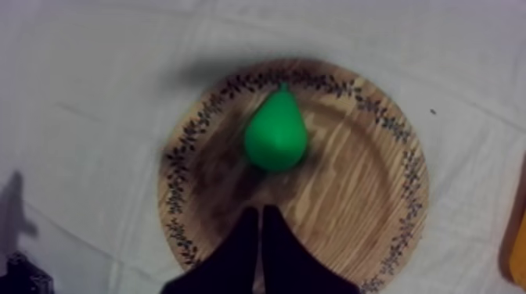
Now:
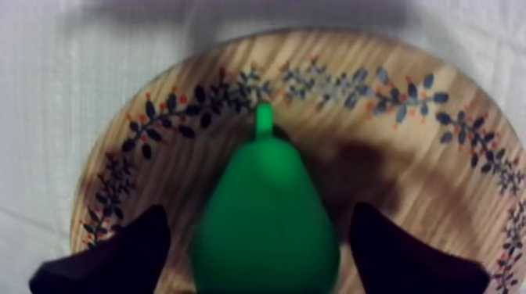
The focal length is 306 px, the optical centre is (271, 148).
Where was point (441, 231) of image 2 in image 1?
[362, 157]
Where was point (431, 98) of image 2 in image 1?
[353, 89]
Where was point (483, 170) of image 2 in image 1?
[382, 126]
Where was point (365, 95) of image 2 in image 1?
[324, 85]
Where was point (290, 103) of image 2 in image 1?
[294, 84]
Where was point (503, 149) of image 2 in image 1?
[394, 117]
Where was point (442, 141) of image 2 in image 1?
[358, 108]
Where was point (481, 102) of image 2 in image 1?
[379, 93]
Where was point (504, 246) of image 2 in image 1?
[405, 176]
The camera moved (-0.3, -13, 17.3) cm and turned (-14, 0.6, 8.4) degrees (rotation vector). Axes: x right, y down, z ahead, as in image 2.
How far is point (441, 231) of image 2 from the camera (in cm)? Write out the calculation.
Match in image 1: (362, 157)
Lens distortion: too large to triangulate
Depth by eye ≈ 14.6 cm
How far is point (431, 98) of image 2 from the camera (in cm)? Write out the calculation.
Match in image 1: (353, 89)
Lens distortion: too large to triangulate
Depth by eye ≈ 12.4 cm
